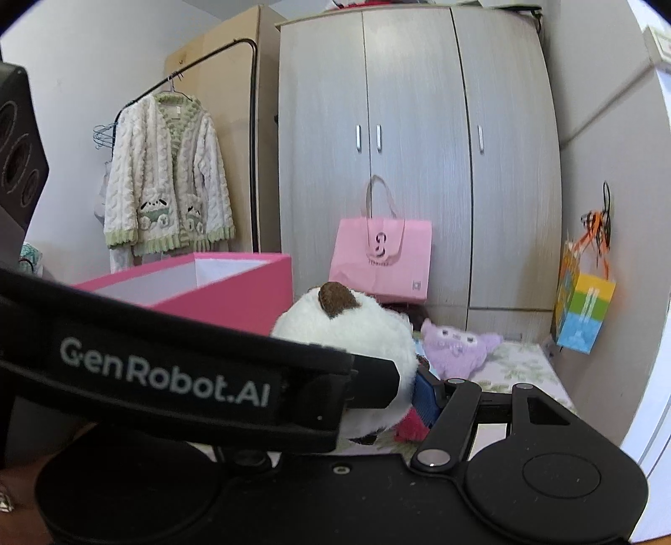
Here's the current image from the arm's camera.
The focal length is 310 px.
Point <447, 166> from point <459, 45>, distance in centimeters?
~50.0 cm
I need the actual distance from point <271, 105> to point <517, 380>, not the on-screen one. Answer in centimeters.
~147.3 cm
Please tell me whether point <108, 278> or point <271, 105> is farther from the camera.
point <271, 105>
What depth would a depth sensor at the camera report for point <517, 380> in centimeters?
~30.5 cm
